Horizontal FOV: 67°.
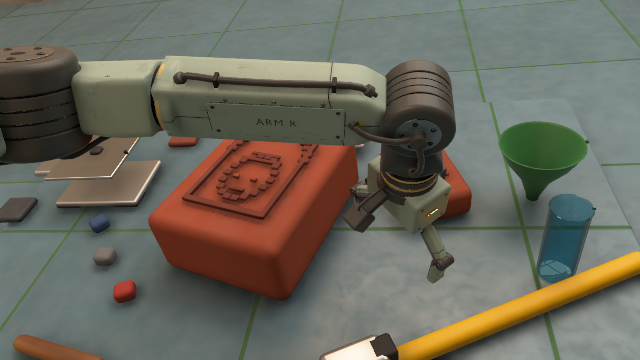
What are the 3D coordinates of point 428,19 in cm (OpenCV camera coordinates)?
(38.4, -56.9, 170.9)

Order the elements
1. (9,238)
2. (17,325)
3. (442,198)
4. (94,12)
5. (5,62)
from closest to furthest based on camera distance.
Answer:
(5,62), (442,198), (17,325), (9,238), (94,12)

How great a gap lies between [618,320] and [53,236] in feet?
3.414

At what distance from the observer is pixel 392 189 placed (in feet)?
1.692

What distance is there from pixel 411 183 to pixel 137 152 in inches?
35.94

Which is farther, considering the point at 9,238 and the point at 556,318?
the point at 9,238

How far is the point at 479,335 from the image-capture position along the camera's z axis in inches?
26.84

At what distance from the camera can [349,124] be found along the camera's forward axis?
44.1cm

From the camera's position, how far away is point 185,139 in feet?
3.930

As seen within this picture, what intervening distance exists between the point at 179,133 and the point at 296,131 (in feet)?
0.385

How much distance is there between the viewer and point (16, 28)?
7.613ft

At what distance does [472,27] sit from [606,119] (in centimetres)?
62.6

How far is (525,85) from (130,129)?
1.131 meters

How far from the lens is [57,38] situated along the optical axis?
212.3cm

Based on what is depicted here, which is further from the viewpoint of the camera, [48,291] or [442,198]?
[48,291]

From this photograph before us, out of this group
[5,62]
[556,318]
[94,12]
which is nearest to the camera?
[5,62]

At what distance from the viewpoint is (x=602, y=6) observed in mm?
1589

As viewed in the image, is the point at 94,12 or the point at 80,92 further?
the point at 94,12

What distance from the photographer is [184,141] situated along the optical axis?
1193 mm

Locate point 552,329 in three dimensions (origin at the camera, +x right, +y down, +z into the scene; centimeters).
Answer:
(33.4, 21.5, 69.4)

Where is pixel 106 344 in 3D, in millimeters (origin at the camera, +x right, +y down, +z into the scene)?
(-347, 267, 784)

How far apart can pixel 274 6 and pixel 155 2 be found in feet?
2.206

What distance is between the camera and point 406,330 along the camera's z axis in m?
0.726
